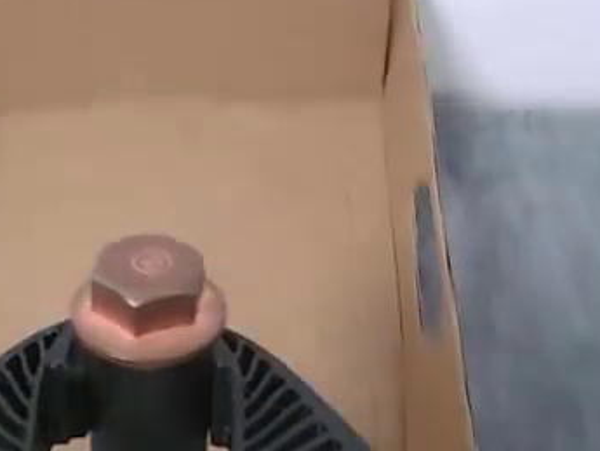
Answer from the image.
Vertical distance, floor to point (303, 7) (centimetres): 5.1
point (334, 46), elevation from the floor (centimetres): 3.4
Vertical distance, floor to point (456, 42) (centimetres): 3.5
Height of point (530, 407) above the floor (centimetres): 0.0
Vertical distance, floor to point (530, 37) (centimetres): 3.7
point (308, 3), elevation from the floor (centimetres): 5.3
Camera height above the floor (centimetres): 25.0
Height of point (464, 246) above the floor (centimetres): 0.0
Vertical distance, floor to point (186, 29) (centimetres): 4.2
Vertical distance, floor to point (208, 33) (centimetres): 4.0
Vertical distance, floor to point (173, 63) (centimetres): 2.6
